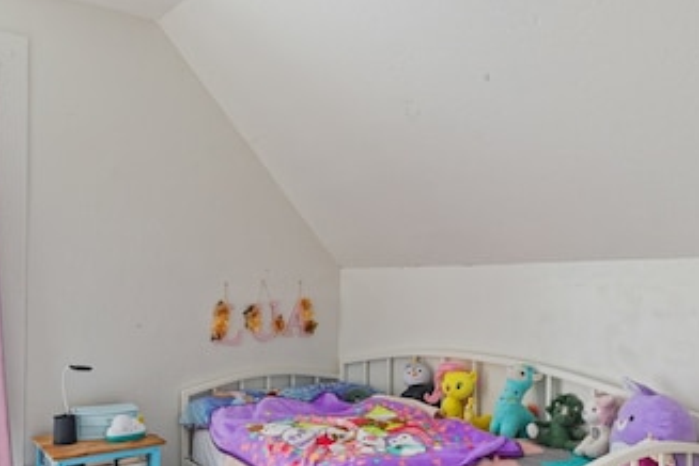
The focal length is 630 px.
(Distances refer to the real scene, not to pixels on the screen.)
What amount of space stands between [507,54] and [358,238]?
150 centimetres

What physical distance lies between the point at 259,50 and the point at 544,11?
1249mm

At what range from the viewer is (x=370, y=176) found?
9.86 feet

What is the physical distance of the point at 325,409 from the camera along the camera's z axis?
2949mm

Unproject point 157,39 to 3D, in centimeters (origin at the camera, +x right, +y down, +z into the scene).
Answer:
(-95, -93, 306)

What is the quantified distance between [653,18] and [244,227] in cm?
207

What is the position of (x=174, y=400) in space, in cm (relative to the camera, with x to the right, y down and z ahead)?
(-88, 84, 297)

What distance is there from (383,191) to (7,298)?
174cm

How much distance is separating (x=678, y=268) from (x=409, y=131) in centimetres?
111

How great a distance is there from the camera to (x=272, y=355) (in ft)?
11.1

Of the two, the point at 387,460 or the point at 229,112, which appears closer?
the point at 387,460

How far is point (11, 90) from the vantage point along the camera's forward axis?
2546 mm

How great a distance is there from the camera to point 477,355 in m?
3.02

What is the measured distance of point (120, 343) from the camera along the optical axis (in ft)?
9.21

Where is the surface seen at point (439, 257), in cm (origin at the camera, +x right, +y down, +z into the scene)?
(43, 14, 324)

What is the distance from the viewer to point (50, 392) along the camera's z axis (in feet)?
8.38

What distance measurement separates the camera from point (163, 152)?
9.97 ft

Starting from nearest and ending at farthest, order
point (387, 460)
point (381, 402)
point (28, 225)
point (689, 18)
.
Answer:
point (689, 18), point (387, 460), point (28, 225), point (381, 402)

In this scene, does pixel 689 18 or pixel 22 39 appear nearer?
pixel 689 18

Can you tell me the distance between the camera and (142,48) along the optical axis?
9.84 ft

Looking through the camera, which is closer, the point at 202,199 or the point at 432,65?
the point at 432,65

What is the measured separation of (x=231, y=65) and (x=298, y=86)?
392 millimetres

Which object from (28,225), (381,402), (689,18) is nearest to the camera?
(689,18)
